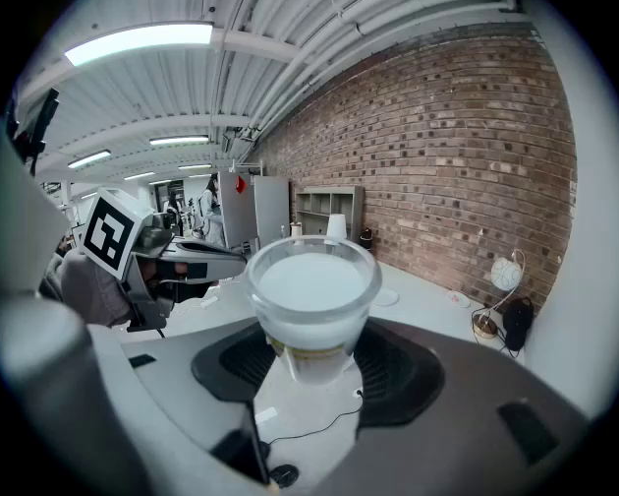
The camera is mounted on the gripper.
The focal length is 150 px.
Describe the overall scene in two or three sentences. A gripper holds a clear cup with something white in it above a white table in a large, bright indoor workspace. A brick wall runs along the right side, and long lights hang from a white ceiling with pipes and beams. On the left is a black-and-white square marker, with people and equipment further back.
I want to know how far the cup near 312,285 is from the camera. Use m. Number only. 0.07
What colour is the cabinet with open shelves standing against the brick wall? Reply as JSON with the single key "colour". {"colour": "grey"}
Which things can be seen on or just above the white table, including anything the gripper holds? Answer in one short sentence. There is a clear cup in the gripper, a shelf unit, a white tapered object, a small lamp-like object with a round white head, a black object and some cables.
